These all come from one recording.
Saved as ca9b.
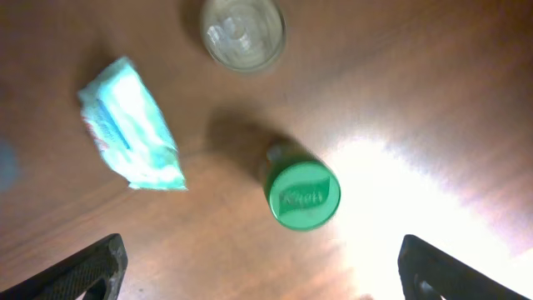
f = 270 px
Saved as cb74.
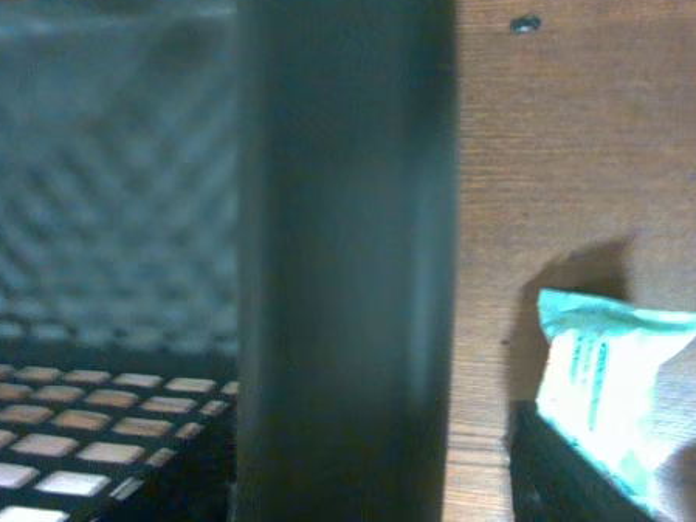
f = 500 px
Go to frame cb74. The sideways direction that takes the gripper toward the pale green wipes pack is right.
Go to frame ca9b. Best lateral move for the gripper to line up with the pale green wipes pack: left.
